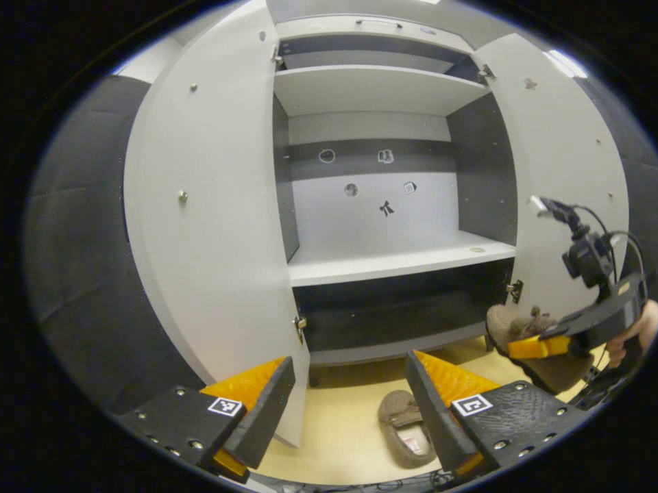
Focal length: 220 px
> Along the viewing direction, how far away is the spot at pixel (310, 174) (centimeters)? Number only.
57.6
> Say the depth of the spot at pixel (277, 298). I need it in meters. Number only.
0.285
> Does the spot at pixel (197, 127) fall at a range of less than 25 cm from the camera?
Yes.
